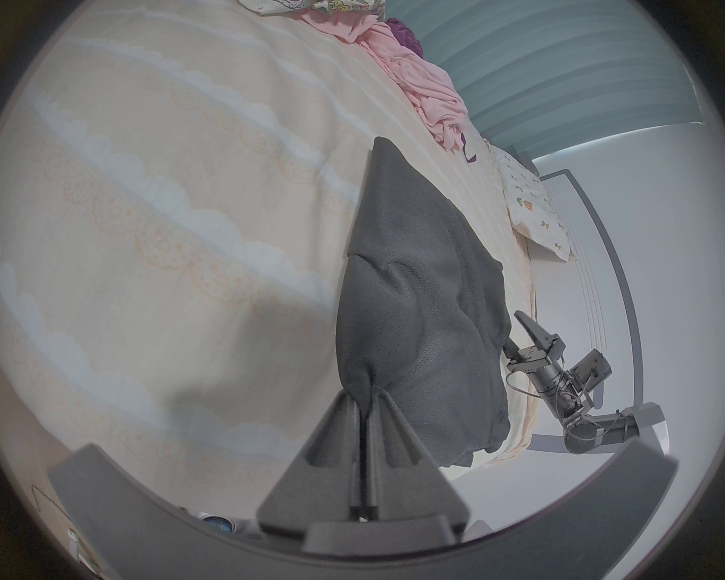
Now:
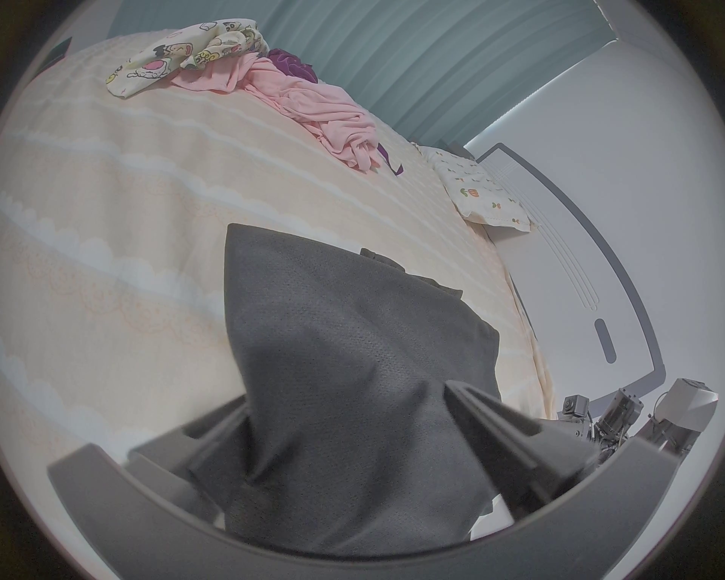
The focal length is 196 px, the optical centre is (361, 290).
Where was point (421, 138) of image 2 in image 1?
[494, 138]
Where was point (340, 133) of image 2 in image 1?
[437, 110]
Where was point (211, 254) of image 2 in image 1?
[348, 158]
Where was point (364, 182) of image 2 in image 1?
[445, 157]
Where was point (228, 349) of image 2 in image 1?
[352, 222]
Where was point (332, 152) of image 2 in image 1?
[425, 123]
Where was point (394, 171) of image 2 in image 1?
[467, 158]
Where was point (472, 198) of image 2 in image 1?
[525, 209]
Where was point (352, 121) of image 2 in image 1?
[449, 104]
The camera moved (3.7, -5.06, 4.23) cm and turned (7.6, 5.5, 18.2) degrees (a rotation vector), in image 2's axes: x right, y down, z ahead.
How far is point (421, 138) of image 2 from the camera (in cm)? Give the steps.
Match in image 1: (494, 138)
Lens distortion: too large to triangulate
Depth ≈ 125.1 cm
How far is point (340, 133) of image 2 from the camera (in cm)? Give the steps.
Match in image 1: (437, 110)
Lens distortion: too large to triangulate
Depth ≈ 23.5 cm
